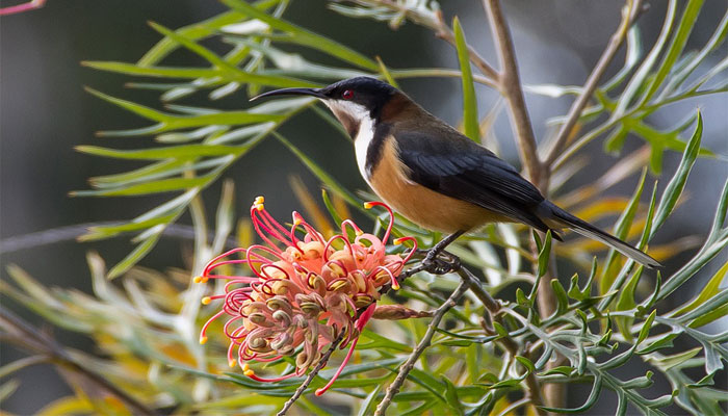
Measured point to point, the eastern spinebill at (441, 167) and the green leaf at (164, 151) are 9.7cm apart.
Straight-line distance, pixel (297, 281) to pixel (273, 293): 0.8cm.
The eastern spinebill has a depth from the camera of 43.0cm.
In this image, the depth of the green leaf at (164, 151) is roughly 42.9cm.
Checking pixel (273, 293) against pixel (453, 187), the one with less depth is pixel (273, 293).
In the real scene, pixel (342, 325) and pixel (453, 187) are separated by 11.1cm, point to point.
Pixel (297, 281) has a depth from the camera of 33.3cm.
